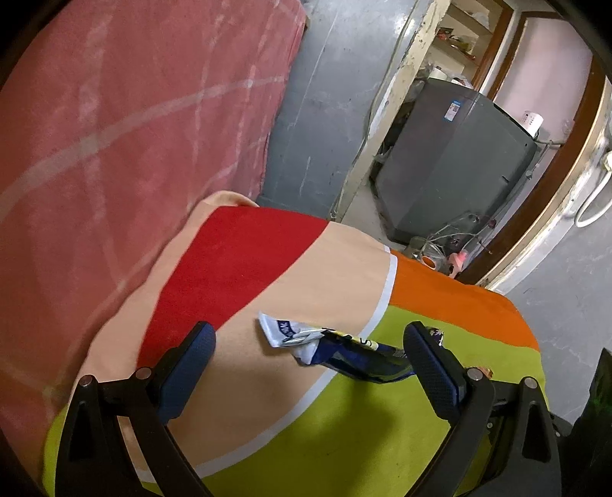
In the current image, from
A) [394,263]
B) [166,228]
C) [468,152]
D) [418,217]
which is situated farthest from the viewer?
[418,217]

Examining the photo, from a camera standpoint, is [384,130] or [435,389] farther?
[384,130]

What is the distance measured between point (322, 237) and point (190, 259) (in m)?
0.117

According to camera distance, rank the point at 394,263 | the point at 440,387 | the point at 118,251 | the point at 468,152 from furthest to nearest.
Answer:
the point at 468,152, the point at 394,263, the point at 118,251, the point at 440,387

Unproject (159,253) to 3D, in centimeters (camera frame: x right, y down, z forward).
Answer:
(-12.3, -0.4, 16.7)

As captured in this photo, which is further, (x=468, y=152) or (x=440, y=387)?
(x=468, y=152)

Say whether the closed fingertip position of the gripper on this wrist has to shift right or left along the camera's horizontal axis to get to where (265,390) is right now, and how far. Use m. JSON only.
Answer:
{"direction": "left", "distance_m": 0.022}

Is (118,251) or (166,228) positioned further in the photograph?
(166,228)

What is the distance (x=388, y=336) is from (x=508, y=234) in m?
0.924

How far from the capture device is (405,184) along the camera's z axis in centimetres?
103.9

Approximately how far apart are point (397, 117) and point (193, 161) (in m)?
1.441

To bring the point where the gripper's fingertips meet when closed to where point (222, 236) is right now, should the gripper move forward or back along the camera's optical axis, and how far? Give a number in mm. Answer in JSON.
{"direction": "forward", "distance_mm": 48}

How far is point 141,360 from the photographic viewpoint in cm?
9.4

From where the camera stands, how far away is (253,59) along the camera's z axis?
174 mm

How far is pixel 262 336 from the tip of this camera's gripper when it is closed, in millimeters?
28

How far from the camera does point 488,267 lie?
0.762 m

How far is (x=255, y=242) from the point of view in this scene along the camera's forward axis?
0.183 metres

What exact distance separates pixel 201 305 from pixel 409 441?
0.164 metres

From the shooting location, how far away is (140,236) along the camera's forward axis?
5.20 inches

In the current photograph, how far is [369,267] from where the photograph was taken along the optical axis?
0.204m

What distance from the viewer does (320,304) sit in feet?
0.523

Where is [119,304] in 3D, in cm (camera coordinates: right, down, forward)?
(-13.4, 3.3, 12.5)

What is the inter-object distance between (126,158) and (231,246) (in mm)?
103

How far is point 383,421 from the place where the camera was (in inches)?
4.68

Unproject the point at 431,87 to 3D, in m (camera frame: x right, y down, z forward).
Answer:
(0.638, -0.873, 0.841)

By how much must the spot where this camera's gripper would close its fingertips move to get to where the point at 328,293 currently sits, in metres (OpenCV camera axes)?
(0.015, -0.009, 0.037)
